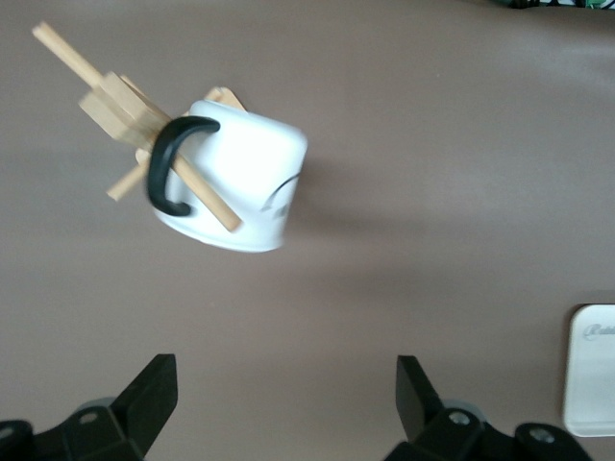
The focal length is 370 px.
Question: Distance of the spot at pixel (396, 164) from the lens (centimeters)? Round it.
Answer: 55 cm

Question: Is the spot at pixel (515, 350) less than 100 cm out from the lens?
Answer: yes

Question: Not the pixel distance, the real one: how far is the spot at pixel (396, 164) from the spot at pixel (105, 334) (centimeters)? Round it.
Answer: 49 cm

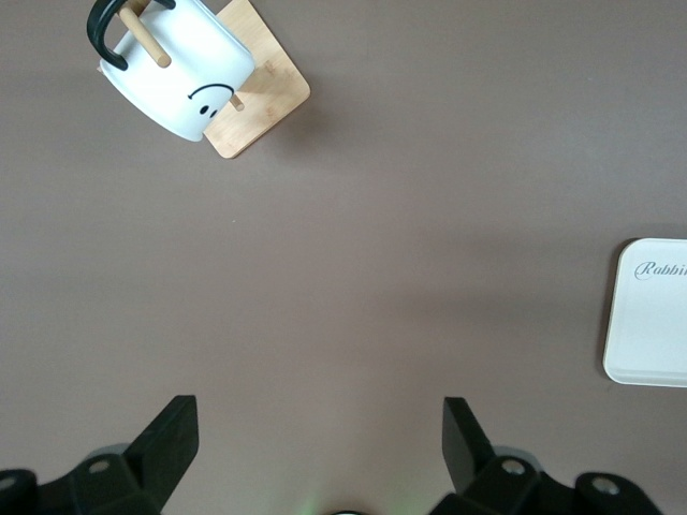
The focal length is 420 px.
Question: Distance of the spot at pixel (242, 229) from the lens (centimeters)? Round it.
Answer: 63 cm

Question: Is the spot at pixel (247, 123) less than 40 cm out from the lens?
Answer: no

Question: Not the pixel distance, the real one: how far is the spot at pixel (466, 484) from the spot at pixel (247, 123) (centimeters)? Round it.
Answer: 56 cm

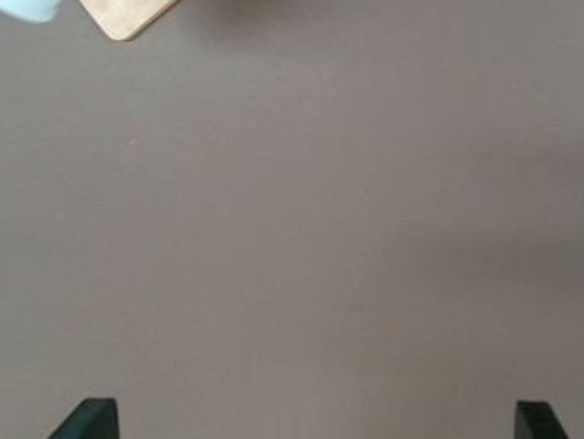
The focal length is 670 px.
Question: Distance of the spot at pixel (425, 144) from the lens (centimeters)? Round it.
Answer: 59 cm

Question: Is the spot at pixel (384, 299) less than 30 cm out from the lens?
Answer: no

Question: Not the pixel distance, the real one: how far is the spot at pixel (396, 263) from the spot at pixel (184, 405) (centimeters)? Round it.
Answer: 25 cm

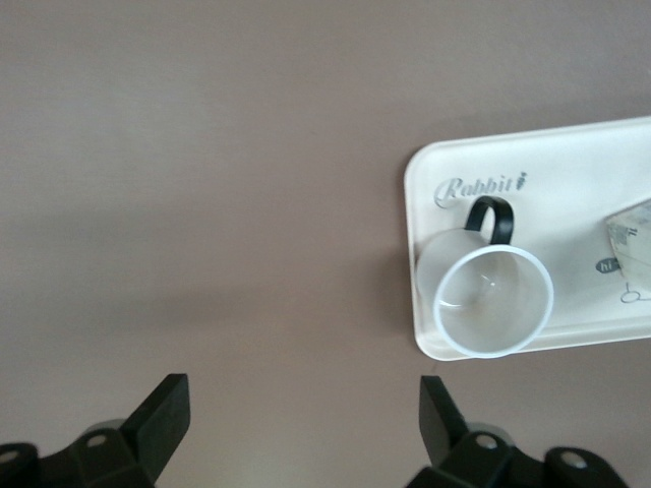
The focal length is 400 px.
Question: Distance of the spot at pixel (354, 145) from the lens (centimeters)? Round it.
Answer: 36 cm

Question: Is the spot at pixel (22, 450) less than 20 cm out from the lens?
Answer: yes

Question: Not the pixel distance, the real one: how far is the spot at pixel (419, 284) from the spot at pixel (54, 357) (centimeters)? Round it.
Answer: 39 cm

